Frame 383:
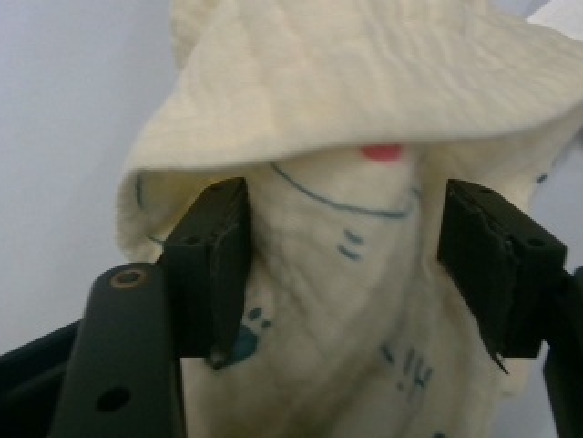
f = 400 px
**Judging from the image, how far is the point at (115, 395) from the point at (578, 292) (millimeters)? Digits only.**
73

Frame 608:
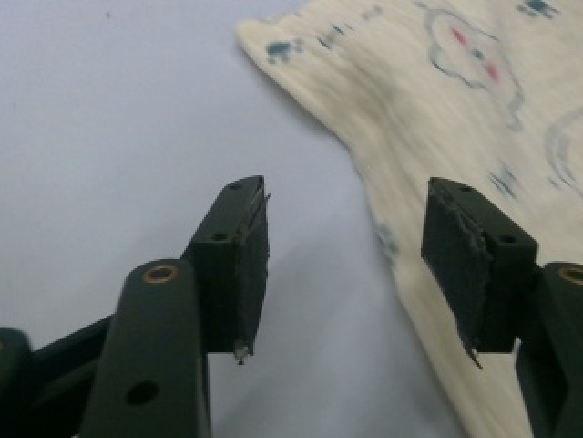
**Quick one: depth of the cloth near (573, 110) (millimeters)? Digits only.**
161

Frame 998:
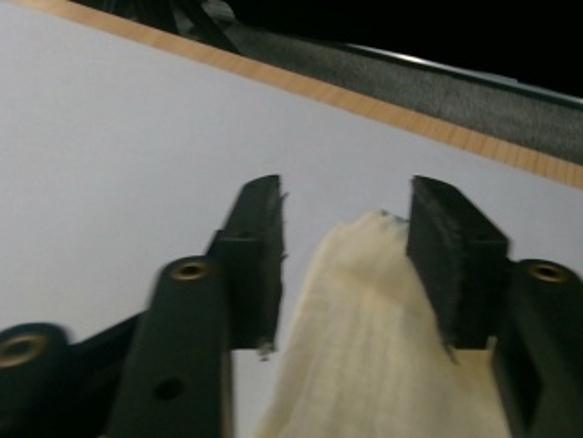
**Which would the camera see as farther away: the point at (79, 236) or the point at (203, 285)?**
point at (79, 236)

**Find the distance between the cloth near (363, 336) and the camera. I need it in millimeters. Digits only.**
143

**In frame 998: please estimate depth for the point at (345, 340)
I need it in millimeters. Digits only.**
142

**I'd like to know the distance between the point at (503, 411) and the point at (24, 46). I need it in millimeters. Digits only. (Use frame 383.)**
197

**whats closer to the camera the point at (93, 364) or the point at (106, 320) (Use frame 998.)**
point at (93, 364)

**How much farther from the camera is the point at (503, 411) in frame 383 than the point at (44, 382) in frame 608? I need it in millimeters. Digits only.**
44

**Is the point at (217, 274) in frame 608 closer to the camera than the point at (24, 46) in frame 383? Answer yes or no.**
yes

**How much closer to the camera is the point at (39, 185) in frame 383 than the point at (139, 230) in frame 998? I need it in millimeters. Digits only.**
40

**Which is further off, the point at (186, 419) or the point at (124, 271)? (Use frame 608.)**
point at (124, 271)

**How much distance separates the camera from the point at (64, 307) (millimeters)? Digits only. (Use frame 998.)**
160

